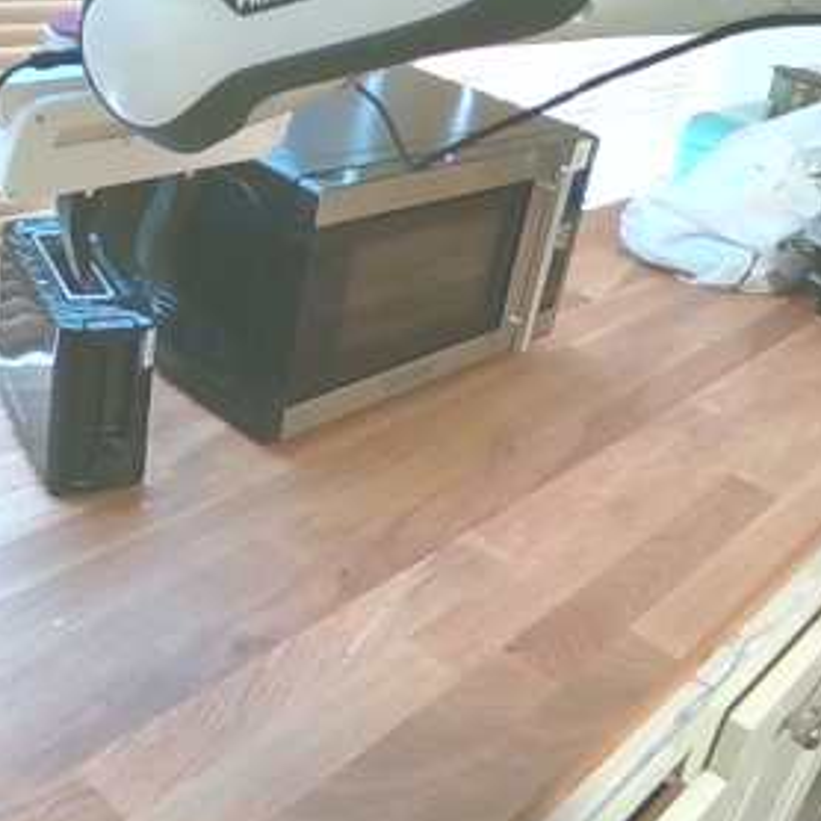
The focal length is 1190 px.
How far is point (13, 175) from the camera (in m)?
0.681
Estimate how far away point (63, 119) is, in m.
0.671
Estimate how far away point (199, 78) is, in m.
0.510
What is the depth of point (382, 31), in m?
0.456
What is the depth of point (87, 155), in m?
0.702
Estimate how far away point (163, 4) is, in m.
0.505
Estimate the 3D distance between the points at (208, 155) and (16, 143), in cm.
13.9
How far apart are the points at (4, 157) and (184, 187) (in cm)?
14.4
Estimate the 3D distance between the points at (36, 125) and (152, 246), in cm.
18.0
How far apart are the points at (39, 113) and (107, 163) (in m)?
0.068
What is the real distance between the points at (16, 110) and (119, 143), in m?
0.072
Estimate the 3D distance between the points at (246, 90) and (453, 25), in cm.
10.3
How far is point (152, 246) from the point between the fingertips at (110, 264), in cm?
3.1
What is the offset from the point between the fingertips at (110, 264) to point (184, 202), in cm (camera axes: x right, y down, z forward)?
5.4, -4.0, -2.4
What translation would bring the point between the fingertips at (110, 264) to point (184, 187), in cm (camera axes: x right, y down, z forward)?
5.5, -4.9, -3.6
